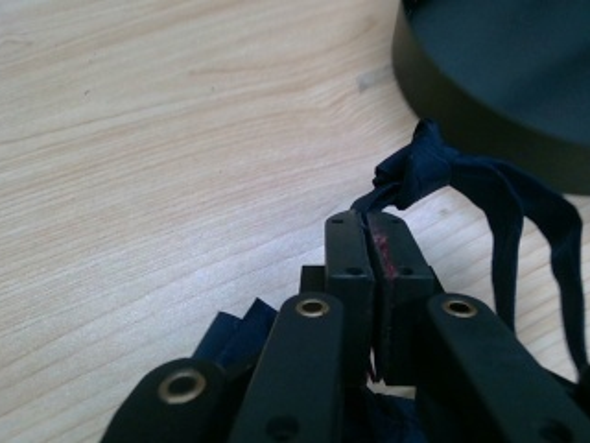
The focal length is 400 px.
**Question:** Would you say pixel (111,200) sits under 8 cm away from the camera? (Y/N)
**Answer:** N.

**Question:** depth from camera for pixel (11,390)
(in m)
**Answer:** Close to 0.13 m.

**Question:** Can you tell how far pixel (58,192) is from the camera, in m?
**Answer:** 0.17 m from the camera.

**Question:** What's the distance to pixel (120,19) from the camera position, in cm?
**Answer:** 22 cm.

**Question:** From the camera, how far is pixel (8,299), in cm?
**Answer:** Depth: 15 cm.

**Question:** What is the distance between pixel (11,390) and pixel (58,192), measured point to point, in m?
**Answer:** They're about 0.07 m apart.

